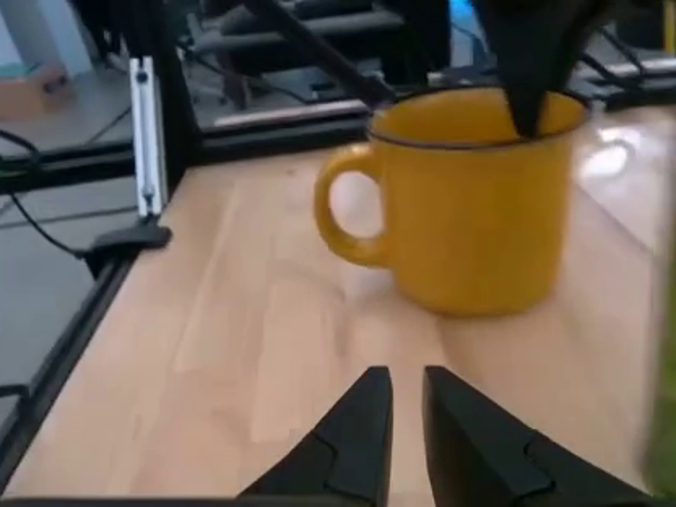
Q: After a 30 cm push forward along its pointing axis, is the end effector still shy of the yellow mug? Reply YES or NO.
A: NO
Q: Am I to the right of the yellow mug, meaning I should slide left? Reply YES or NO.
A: NO
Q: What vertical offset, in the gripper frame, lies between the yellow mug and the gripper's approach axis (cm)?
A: 2.1 up
